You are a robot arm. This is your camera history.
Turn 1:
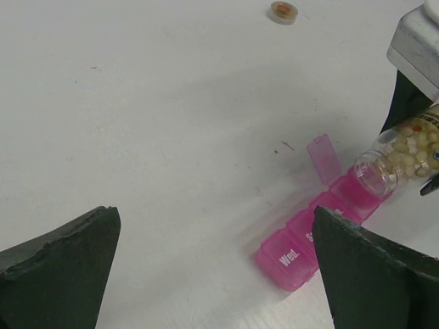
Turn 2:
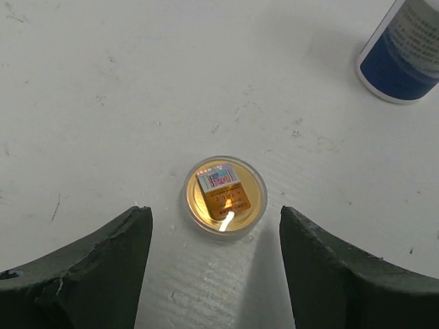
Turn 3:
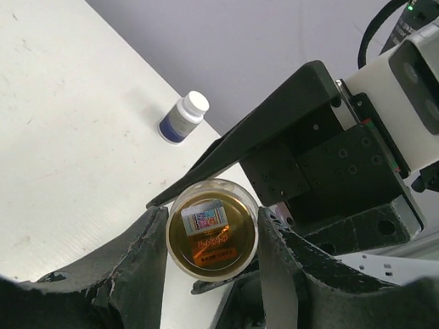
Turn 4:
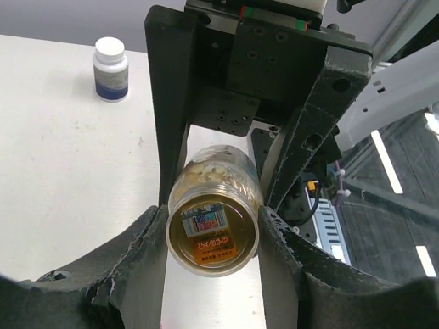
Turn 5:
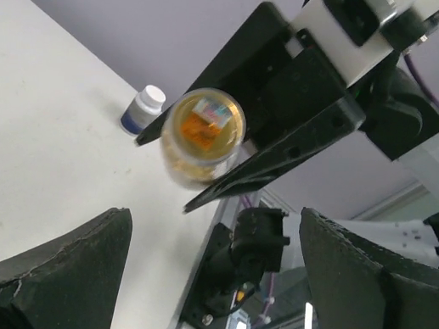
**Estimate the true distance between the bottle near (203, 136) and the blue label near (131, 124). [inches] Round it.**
17 in

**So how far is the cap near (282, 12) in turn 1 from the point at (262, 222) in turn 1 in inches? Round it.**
13 in

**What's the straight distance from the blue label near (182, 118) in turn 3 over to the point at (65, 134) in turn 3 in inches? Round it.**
7 in

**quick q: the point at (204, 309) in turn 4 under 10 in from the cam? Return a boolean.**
false

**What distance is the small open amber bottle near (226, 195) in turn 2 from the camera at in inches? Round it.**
6 in

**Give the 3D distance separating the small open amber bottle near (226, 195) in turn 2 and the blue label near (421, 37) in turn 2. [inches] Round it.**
5 in

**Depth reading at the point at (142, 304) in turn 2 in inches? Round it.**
5 in

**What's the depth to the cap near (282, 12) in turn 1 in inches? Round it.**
18 in

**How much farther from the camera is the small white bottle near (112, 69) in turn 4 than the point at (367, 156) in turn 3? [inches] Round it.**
12 in

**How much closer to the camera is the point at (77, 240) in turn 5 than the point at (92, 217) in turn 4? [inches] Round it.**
12 in

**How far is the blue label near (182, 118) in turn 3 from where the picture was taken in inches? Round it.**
21 in

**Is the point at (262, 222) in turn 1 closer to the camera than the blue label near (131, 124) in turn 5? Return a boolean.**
true

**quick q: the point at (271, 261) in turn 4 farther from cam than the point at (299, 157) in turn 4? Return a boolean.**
false

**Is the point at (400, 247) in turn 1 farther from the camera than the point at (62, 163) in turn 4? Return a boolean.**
false

